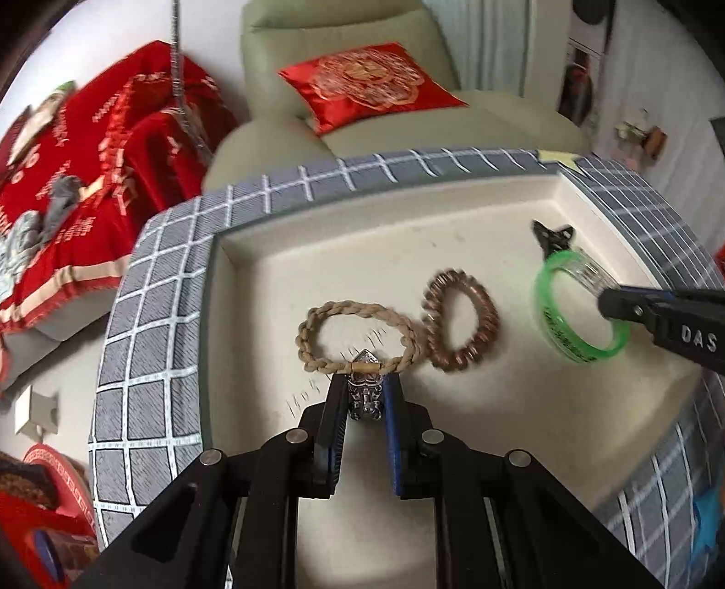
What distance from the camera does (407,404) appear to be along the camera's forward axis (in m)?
0.095

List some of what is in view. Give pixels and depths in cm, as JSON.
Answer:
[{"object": "silver clip", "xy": [365, 399], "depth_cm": 11.7}]

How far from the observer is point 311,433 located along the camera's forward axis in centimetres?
7.6

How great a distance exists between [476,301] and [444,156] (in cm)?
20.1

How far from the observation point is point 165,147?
471 mm

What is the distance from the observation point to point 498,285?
15.9 cm

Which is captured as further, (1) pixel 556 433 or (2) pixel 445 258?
(2) pixel 445 258

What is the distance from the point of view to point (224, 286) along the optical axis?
157 mm

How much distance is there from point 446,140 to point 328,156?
24.0 centimetres

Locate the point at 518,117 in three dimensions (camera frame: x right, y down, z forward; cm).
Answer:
(41.6, -48.5, 56.8)

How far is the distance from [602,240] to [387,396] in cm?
21.8

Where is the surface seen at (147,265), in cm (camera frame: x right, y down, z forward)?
(-19.8, -3.0, 20.4)

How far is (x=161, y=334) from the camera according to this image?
0.522 feet

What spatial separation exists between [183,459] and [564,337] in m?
0.217

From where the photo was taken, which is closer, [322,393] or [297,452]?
[297,452]

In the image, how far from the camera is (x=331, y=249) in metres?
0.189

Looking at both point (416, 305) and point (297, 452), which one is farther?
point (416, 305)

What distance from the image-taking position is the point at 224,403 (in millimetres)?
114
